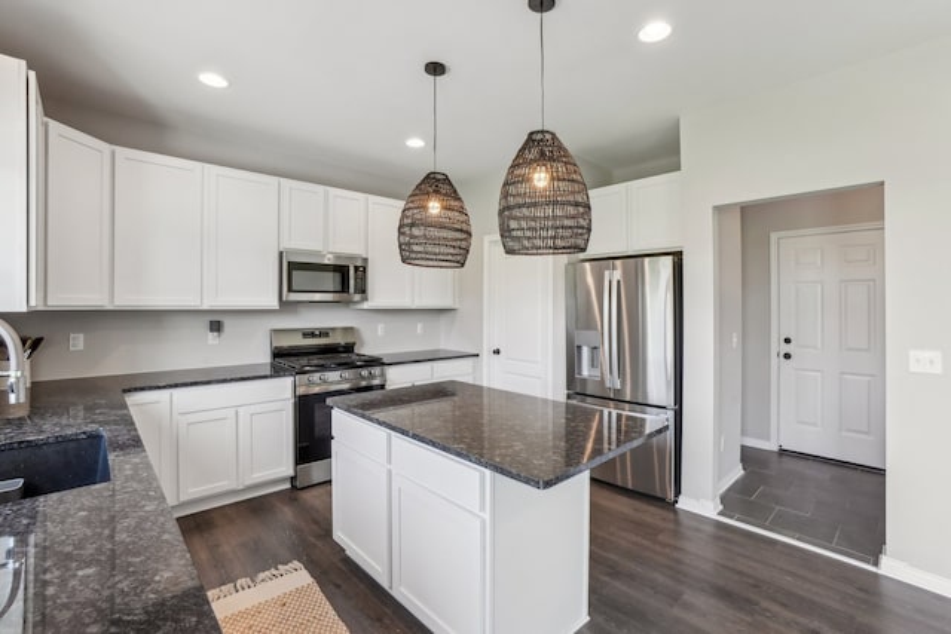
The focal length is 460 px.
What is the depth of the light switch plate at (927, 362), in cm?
228.5
